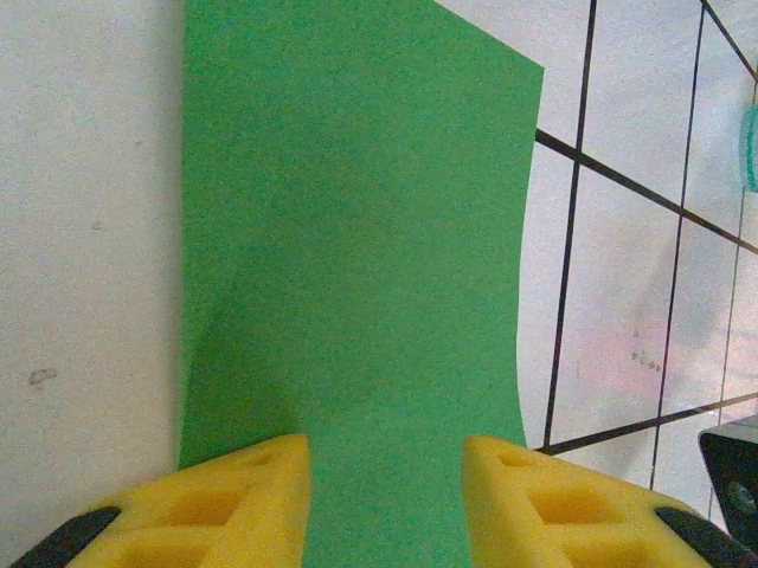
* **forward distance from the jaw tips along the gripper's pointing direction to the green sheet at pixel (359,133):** 3 cm
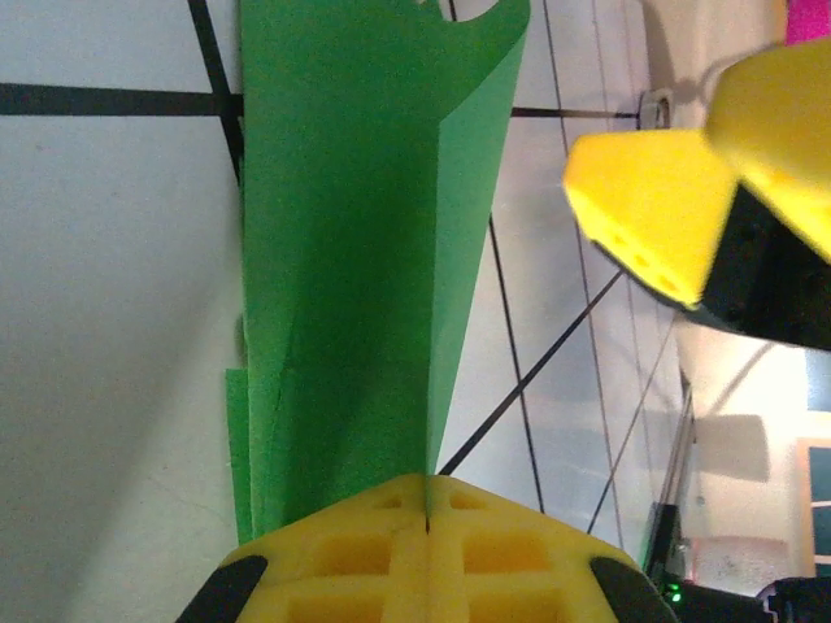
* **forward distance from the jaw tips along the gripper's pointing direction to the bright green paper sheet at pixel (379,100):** 7 cm
